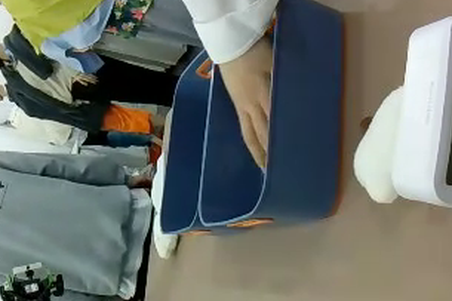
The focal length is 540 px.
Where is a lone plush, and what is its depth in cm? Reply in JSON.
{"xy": [383, 153], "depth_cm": 40.2}
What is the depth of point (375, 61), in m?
0.534
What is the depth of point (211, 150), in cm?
72.1
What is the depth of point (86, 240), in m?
1.757
